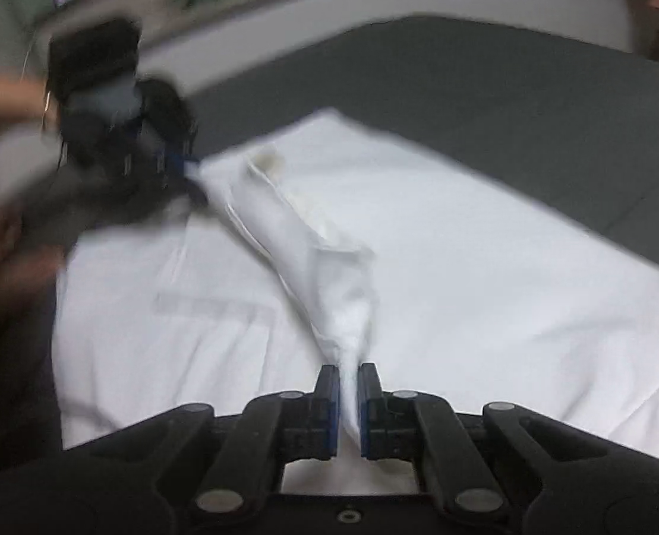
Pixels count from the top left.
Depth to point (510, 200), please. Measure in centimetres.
28.2cm
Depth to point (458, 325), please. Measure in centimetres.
22.1cm
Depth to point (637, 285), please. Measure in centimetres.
19.9cm
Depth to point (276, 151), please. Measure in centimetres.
44.1cm
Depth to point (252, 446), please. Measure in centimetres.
7.4cm
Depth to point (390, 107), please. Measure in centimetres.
46.1cm
